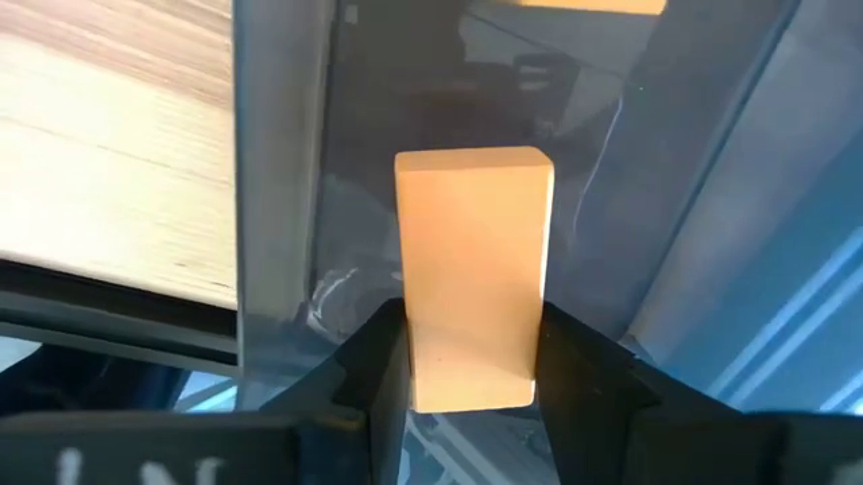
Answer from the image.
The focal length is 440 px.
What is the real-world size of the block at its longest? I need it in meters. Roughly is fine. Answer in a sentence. I'd put the block at 0.06 meters.
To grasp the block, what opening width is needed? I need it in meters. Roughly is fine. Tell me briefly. Roughly 0.03 meters.
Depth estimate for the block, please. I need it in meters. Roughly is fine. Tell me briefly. About 0.09 meters.
